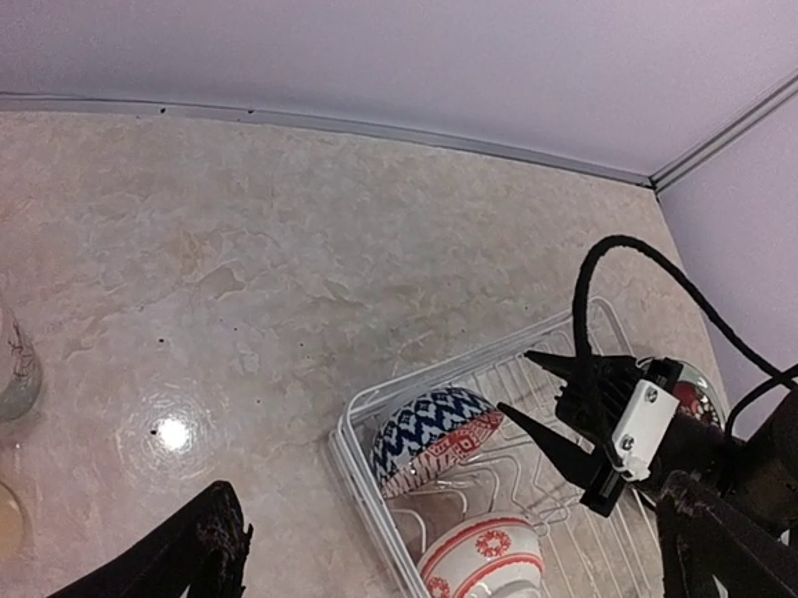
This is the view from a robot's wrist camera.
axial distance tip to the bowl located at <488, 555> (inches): 4.8
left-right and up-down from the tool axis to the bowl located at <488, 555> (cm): right by 3.2 and down by 23.3
